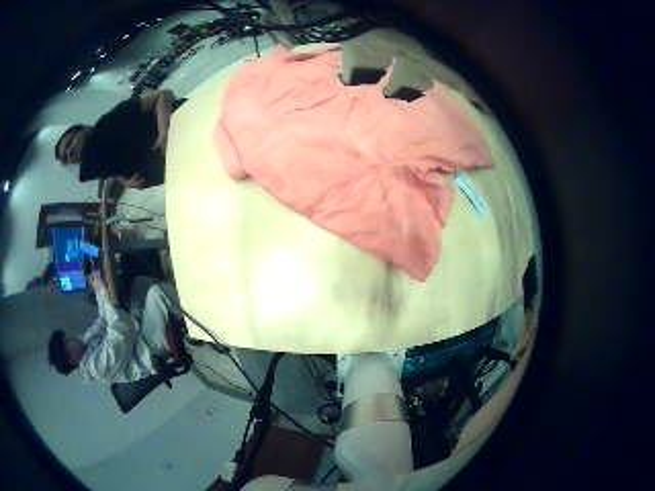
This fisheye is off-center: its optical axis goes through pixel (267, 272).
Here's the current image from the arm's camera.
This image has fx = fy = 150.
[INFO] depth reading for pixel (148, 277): 108 cm
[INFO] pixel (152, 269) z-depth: 161 cm
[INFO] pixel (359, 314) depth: 20 cm
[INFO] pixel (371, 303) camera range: 19 cm
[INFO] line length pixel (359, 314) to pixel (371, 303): 2 cm
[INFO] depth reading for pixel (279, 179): 21 cm
